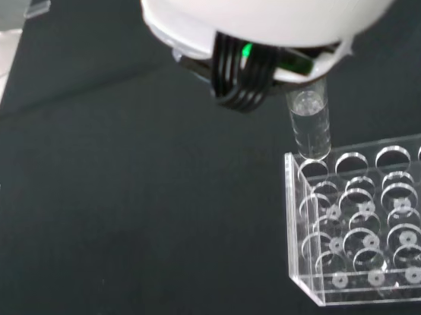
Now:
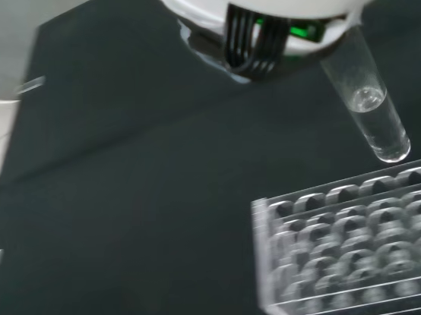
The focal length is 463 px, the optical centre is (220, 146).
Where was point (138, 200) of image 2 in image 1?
[146, 144]
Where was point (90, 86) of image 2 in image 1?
[103, 16]
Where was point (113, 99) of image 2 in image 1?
[127, 32]
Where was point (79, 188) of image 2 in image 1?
[83, 126]
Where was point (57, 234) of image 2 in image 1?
[56, 173]
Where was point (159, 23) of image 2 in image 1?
out of view
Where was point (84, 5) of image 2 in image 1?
out of view
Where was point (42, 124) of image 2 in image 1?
[49, 54]
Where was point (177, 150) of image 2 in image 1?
[193, 93]
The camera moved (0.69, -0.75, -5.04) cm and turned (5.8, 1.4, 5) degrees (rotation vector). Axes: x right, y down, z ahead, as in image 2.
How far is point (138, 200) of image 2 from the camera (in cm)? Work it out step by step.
In image 1: (146, 144)
Lens distortion: small
With the camera's turn undone = (146, 144) rotated by (-5.8, -1.4, -5) degrees = (136, 198)
Disparity in x = 136 - 138 = -2 px, too small to triangulate
Depth: about 49.9 cm
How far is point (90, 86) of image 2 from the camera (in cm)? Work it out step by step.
In image 1: (103, 16)
Lens distortion: small
With the camera's turn undone = (103, 16) rotated by (-5.8, -1.4, -5) degrees = (85, 75)
Disparity in y = 75 - 86 = -11 px
Pixels from centre = 75 - 146 = -71 px
Depth = (focal length * move down - pixels from centre * move ahead) / disparity = (463 * (-0.75) - (-71) * (-5.04)) / (-11) = (-347.25 - 357.84) / (-11) = -705.09 / (-11) = 64.1 cm
